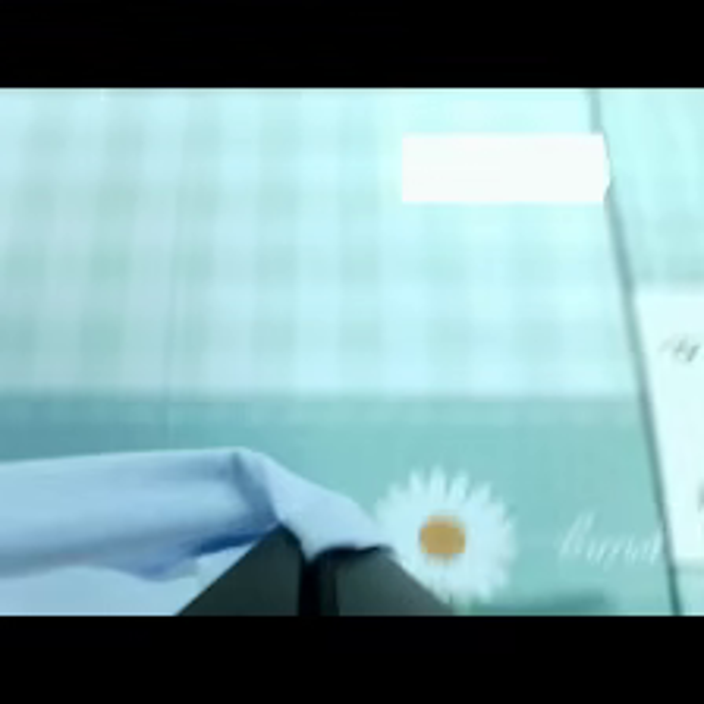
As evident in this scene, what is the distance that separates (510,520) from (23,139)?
60.7 centimetres

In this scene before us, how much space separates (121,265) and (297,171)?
0.201 m

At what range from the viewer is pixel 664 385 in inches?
25.13

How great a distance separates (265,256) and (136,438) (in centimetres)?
21.5

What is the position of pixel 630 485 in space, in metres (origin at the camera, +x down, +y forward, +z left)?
(0.081, 0.619, -0.278)

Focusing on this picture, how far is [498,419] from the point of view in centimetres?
64.2

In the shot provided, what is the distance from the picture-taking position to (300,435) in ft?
2.097

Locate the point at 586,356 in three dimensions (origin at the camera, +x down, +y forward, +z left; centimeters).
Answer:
(-3.2, 66.0, -25.7)

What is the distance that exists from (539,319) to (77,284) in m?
0.439

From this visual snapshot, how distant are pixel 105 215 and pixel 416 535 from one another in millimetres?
430

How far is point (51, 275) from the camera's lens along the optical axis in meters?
0.693

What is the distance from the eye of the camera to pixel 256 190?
2.374ft

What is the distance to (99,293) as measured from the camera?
0.687m

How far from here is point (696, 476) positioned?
0.612 meters

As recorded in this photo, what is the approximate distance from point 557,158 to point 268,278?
0.313 meters

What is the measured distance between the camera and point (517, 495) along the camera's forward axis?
2.028 feet

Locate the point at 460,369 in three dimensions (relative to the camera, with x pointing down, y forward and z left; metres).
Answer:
(-0.020, 0.659, -0.142)

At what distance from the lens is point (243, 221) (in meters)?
0.712
